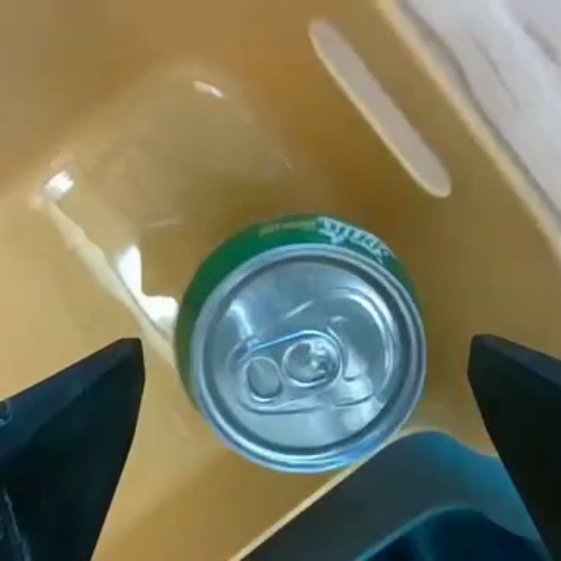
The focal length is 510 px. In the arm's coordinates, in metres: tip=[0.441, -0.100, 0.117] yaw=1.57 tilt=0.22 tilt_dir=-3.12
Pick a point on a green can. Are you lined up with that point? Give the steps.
Green can: pixel (299, 342)
Where the gripper would land: (316, 354)
Gap right in the picture ~ -0.003 m
Gap up in the picture ~ 0.003 m
Picture right, in the arm's axes = (cos(yaw), sin(yaw)) = (cos(1.57), sin(1.57)) = (0.001, 1.000)
Picture up, in the arm's axes = (-sin(yaw), cos(yaw)) = (-1.000, 0.001)
Move = gap right * picture right + gap up * picture up = -0.003 * (0.001, 1.000) + 0.003 * (-1.000, 0.001) = (-0.003, -0.003) m
Goal = tip + move = (0.441, -0.100) + (-0.003, -0.003) = (0.438, -0.103) m
Length of the move = sqrt((-0.003)**2 + (-0.003)**2) = 0.004 m
Lined up (within 0.02 m)? 0.004 < 0.02, so yes
